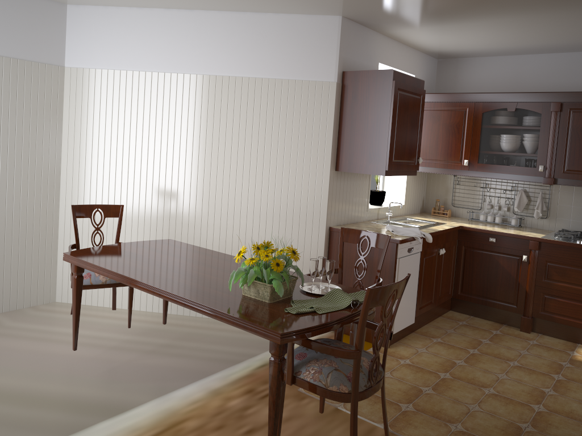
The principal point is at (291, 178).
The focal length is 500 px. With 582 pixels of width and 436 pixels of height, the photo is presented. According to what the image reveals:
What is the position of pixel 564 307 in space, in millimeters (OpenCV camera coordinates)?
(2218, 1051, 4072)

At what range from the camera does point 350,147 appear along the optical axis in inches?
153

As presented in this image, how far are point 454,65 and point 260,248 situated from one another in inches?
148

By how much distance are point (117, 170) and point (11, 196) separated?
0.80 metres

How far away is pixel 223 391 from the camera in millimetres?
2898

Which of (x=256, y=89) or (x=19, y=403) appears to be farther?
(x=256, y=89)

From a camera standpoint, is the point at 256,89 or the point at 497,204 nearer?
the point at 256,89

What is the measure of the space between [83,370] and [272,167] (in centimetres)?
190

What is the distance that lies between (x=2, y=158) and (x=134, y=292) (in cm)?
144

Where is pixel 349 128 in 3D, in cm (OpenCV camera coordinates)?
(45, -39, 388)

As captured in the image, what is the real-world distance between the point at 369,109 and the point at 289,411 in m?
2.15

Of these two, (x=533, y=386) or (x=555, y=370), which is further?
(x=555, y=370)

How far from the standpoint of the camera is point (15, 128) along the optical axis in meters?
3.83

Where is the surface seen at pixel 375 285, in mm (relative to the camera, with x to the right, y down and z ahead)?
(476, 605, 2813)

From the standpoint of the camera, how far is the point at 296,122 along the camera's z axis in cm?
391

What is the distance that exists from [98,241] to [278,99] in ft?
6.20

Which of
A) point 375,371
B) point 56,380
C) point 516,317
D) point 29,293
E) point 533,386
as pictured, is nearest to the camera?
point 375,371

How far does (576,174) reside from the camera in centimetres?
411

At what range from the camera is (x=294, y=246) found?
13.0 ft

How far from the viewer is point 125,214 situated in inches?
161

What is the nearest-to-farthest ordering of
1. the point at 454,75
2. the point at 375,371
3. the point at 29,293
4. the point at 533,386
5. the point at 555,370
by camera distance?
the point at 375,371 → the point at 533,386 → the point at 555,370 → the point at 29,293 → the point at 454,75

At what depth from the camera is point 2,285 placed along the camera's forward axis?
386 cm

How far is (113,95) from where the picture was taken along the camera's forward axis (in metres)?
4.05
